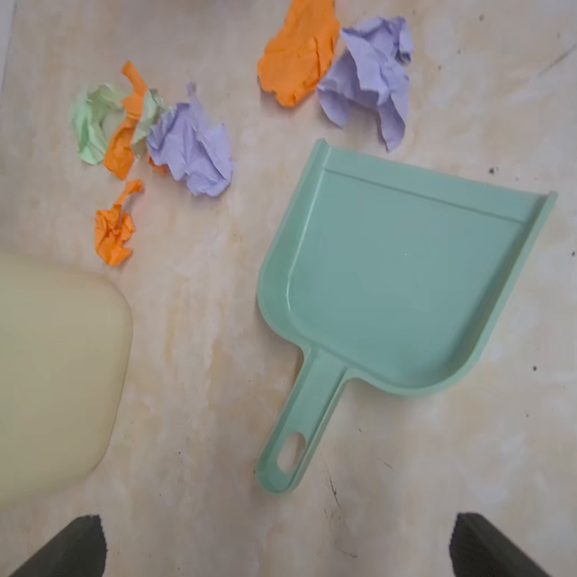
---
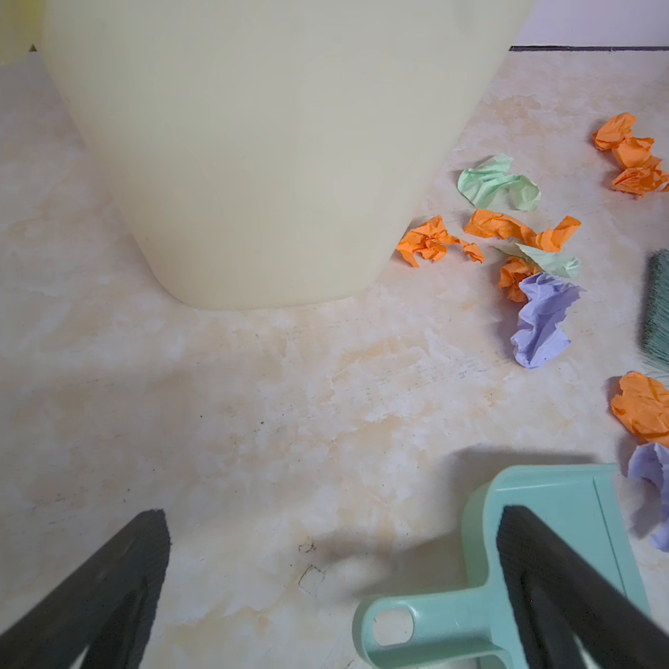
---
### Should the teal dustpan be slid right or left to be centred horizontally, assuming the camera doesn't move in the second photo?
left

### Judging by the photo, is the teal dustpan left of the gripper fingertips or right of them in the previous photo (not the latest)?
right

